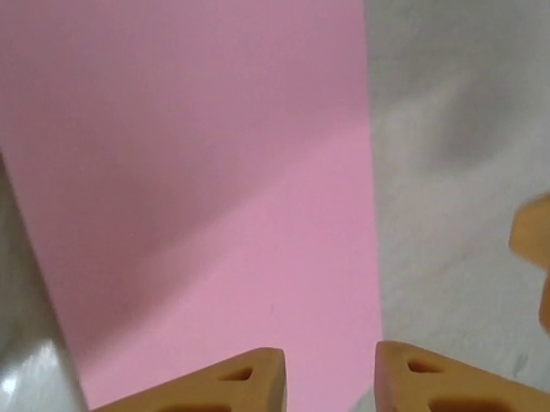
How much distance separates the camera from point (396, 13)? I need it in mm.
Looks like 147 mm.
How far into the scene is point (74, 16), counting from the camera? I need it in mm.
Roughly 89 mm.
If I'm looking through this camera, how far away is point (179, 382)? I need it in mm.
It's 79 mm away.
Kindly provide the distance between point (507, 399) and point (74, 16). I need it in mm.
Approximately 92 mm.
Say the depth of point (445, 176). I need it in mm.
About 190 mm from the camera.
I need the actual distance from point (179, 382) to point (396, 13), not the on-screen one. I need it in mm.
I'd say 120 mm.
